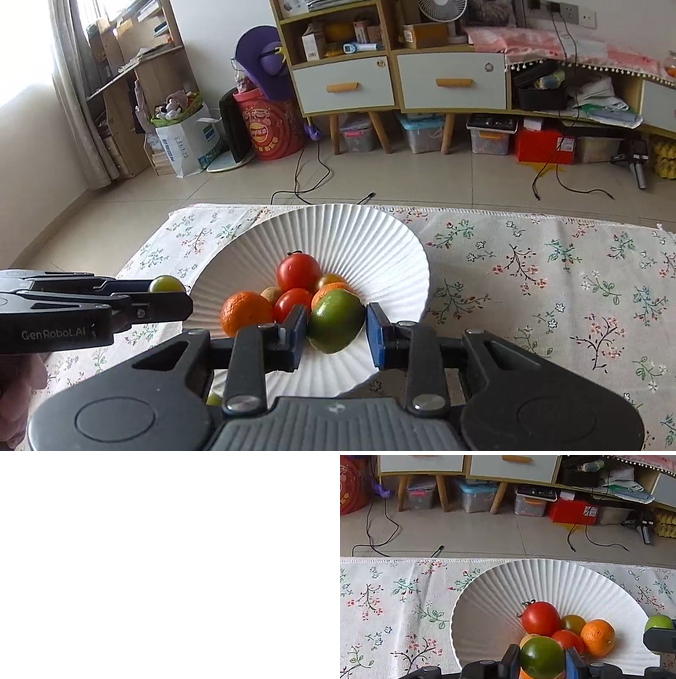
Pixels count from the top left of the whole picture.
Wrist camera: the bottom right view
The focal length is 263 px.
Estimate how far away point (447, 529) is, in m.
0.99
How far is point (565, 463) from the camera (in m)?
1.02
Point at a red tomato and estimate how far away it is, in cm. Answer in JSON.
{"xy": [541, 618], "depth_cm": 25.4}
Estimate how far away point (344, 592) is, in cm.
25.9
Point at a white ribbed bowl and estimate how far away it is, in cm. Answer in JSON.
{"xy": [550, 580], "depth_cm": 31.0}
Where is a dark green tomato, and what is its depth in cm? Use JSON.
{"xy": [542, 658], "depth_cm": 14.7}
